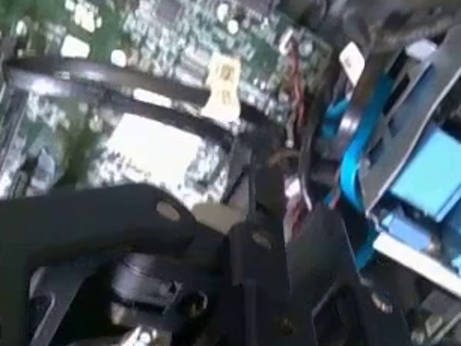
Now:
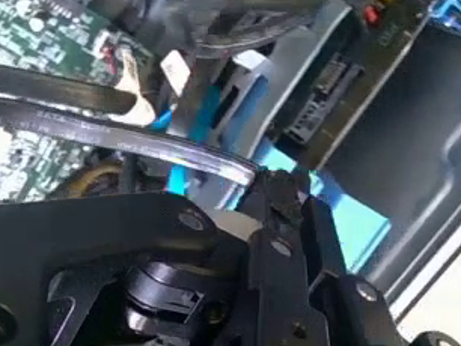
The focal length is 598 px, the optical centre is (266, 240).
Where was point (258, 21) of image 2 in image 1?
[431, 14]
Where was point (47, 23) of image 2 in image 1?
[241, 24]
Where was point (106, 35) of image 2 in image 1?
[290, 32]
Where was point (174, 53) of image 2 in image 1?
[351, 46]
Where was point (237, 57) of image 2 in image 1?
[409, 49]
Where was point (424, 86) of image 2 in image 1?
out of view
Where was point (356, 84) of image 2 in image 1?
out of view
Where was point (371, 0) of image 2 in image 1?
out of view
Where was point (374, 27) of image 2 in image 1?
out of view
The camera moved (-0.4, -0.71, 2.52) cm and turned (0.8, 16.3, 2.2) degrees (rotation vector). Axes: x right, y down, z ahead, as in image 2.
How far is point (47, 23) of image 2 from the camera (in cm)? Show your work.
In image 1: (241, 24)
Lens distortion: small
Without the rotation = (241, 24) rotated by (-0.8, -16.3, -2.2) degrees = (55, 26)
Parallax in x = 55 − 47 = 8 px, too small to triangulate
Depth by eye ≈ 27.1 cm
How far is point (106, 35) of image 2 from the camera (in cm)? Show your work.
In image 1: (290, 32)
Lens distortion: small
Without the rotation = (290, 32) rotated by (-0.8, -16.3, -2.2) degrees = (109, 38)
Parallax in x = 109 − 106 = 3 px, too small to triangulate
Depth by eye ≈ 27.6 cm
